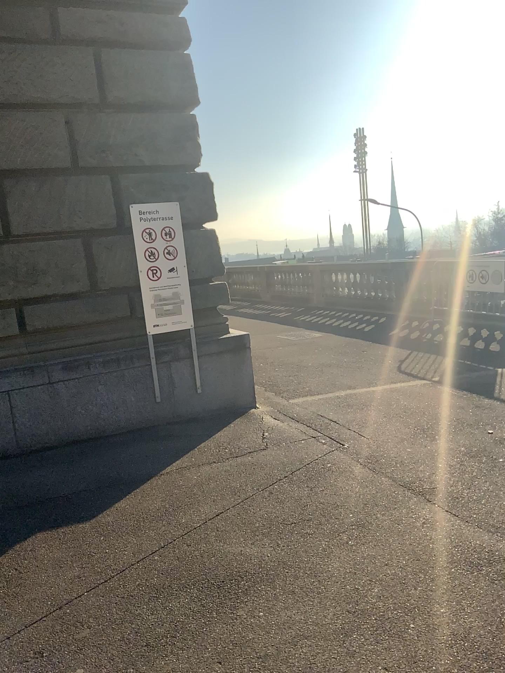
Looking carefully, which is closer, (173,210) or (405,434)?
(405,434)

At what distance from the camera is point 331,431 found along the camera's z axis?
180 inches

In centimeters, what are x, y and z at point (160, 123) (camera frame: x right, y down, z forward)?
(-79, -178, 484)

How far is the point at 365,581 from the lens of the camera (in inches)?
99.1

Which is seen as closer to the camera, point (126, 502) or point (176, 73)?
point (126, 502)

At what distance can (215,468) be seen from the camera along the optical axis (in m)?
3.92

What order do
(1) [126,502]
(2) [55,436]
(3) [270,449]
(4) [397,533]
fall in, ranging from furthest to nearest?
(2) [55,436]
(3) [270,449]
(1) [126,502]
(4) [397,533]

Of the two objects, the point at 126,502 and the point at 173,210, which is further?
the point at 173,210

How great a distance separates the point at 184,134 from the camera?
195 inches

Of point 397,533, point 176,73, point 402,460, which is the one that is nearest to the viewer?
point 397,533

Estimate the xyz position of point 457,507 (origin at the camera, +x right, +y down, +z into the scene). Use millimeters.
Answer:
(1169, 1010, 3166)

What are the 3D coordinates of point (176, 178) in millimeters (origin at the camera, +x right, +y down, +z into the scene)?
(-664, -1329, 4938)

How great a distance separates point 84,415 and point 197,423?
37.8 inches

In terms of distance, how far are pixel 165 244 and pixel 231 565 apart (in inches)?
113

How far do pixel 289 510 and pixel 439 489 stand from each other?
868mm

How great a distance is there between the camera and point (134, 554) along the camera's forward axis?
2869mm

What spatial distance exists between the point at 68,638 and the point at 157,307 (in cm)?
296

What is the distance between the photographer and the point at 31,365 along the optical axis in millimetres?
4691

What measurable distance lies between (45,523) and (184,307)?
2180 mm

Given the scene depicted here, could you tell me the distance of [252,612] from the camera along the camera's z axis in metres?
2.36

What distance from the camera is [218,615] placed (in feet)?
7.75

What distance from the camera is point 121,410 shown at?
190 inches

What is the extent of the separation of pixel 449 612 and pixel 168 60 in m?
4.56
